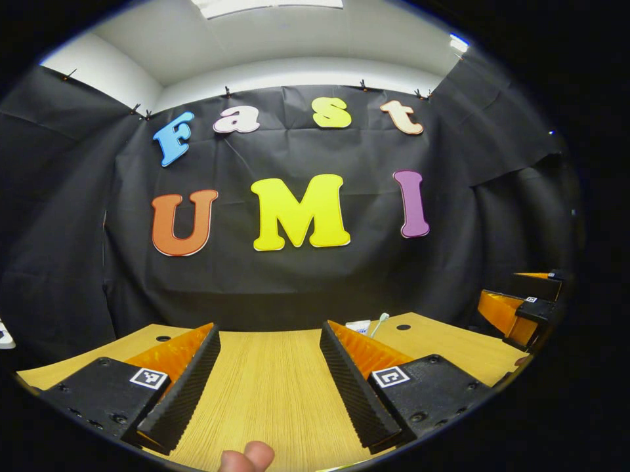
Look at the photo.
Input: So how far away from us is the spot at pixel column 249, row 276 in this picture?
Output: About 0.438 m
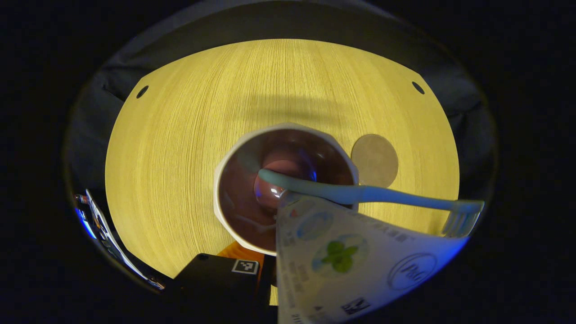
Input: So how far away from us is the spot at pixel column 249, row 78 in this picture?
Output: About 0.211 m
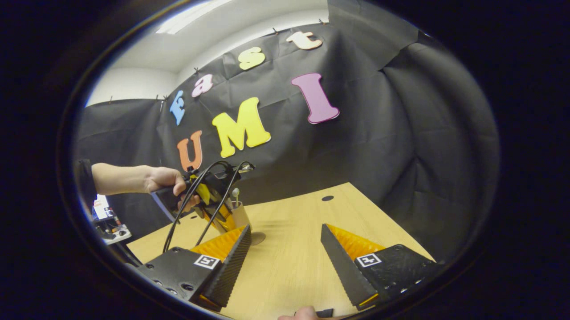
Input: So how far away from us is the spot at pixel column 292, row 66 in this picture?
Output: About 0.636 m
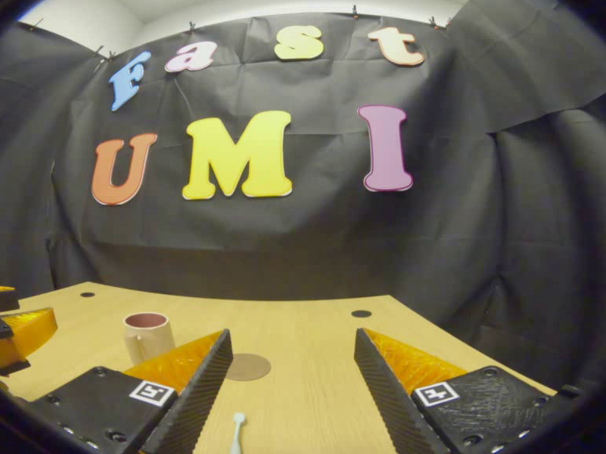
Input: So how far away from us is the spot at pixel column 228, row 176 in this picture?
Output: About 0.724 m
